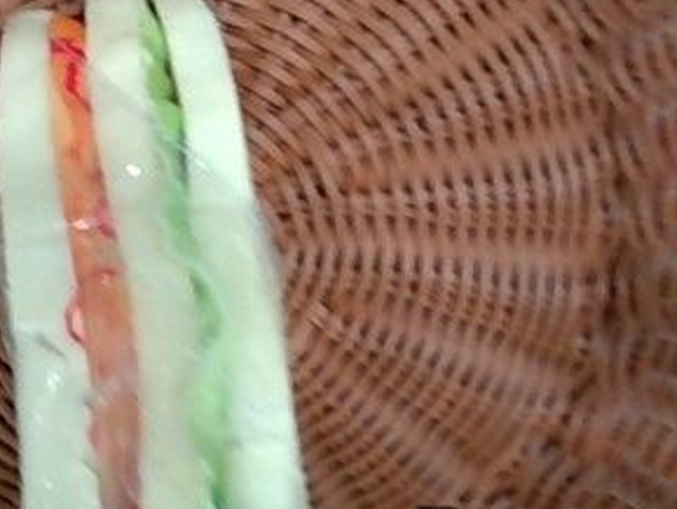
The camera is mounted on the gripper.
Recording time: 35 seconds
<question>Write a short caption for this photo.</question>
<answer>A plastic-wrapped layered sandwich rests on a brown woven wicker surface.</answer>
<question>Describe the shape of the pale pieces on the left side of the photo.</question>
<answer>They are long, narrow strips with rounded upper ends.</answer>
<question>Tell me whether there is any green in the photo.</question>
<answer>Yes, there is a green layer between the pale layers on the left.</answer>
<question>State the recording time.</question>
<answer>35 seconds</answer>
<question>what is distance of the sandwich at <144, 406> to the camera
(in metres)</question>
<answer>0.146m</answer>
